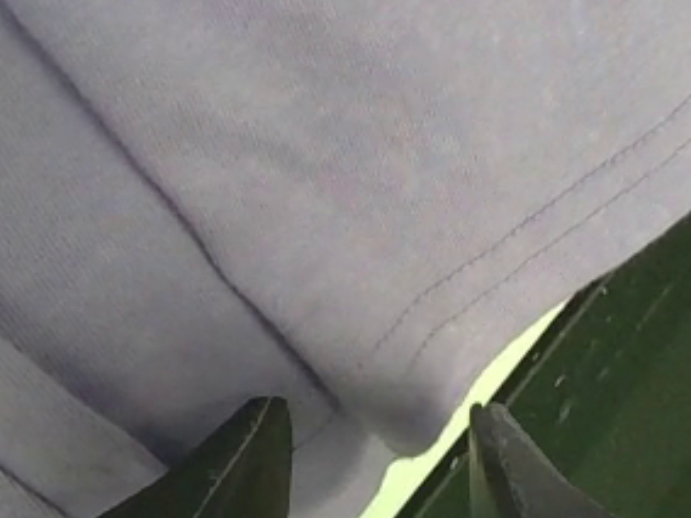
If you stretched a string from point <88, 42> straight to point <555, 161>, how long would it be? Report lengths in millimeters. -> Roughly 82 mm.
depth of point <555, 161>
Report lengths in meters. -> 0.165 m or so.
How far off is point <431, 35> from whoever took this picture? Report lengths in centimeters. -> That's 14.8 cm.
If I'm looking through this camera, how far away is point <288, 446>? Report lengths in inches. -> That's 5.5 in.
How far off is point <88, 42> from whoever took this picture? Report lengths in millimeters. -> Depth: 124 mm.
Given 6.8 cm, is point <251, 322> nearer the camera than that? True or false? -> false
